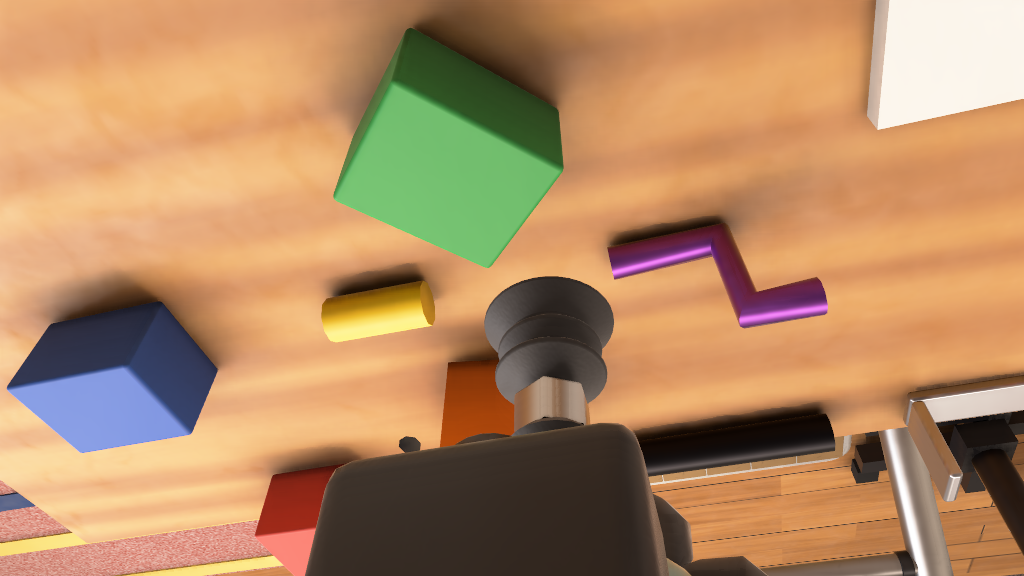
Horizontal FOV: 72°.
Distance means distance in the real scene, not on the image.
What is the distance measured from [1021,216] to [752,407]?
0.147m

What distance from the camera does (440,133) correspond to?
213 millimetres

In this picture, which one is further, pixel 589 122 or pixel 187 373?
pixel 187 373

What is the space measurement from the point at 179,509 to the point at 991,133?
0.467 m

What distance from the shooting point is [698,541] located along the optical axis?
204.1 centimetres

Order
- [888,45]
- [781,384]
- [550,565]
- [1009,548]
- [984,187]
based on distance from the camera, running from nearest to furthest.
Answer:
[550,565] → [888,45] → [984,187] → [781,384] → [1009,548]

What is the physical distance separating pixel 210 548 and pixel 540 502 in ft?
7.458

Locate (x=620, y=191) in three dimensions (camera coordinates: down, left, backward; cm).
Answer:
(-3.8, -4.3, -27.5)

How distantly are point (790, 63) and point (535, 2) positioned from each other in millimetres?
90

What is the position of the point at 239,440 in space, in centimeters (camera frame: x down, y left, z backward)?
(8.5, 15.1, -38.9)

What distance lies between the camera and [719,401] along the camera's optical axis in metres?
0.363

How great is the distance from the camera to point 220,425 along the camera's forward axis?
1.245 ft

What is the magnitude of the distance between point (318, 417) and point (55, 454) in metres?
0.161

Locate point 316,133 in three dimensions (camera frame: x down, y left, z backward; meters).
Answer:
(-0.057, 0.072, -0.259)

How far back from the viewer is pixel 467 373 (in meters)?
0.337

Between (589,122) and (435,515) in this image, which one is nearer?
(435,515)

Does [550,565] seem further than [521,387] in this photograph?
No

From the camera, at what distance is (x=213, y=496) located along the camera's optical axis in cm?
42.8

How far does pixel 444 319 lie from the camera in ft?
1.062

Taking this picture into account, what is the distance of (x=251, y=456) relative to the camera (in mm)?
399

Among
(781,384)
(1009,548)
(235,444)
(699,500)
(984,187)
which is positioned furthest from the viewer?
(1009,548)

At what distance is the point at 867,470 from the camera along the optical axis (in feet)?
5.465

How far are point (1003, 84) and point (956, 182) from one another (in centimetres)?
4.7
